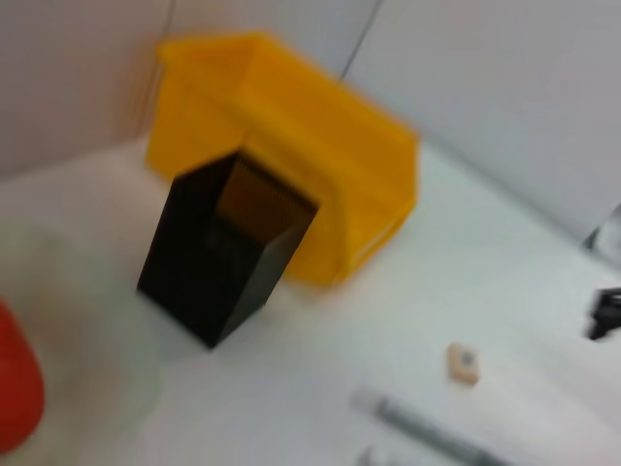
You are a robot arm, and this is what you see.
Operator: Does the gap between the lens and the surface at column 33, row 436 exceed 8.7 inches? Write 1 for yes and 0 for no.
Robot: 1
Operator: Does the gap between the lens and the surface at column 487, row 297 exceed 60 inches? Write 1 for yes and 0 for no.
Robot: 0
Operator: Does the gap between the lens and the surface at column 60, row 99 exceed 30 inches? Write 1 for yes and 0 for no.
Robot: 0
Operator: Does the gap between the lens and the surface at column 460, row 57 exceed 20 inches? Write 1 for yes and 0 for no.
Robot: 1
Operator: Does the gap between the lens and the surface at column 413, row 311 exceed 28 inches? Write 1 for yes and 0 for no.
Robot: 0
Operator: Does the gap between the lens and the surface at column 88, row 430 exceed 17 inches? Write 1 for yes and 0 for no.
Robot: 0
